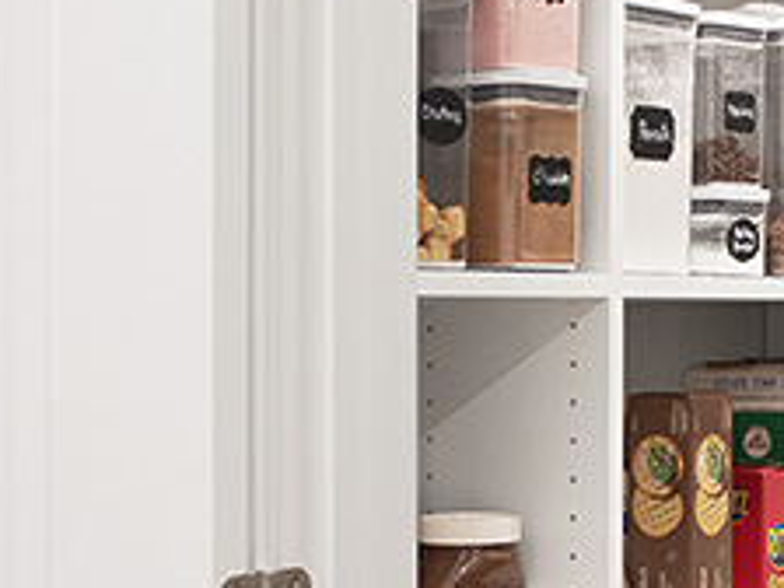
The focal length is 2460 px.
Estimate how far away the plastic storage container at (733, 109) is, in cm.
256.4
